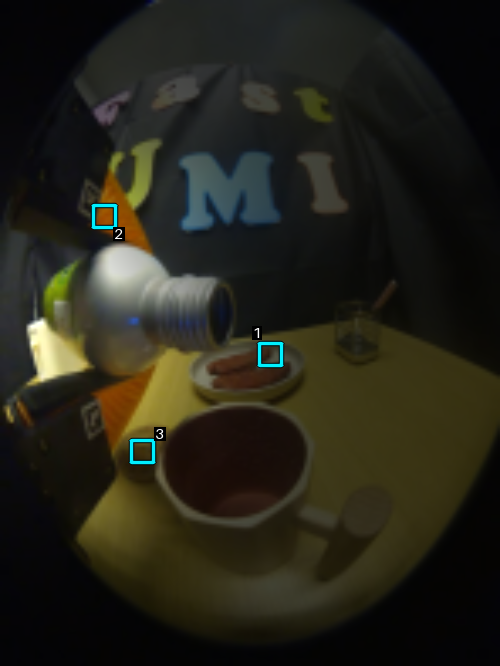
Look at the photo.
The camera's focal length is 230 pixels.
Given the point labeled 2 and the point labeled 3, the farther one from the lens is the point labeled 3.
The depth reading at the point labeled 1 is 16 inches.
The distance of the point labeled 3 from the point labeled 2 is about 8 inches.
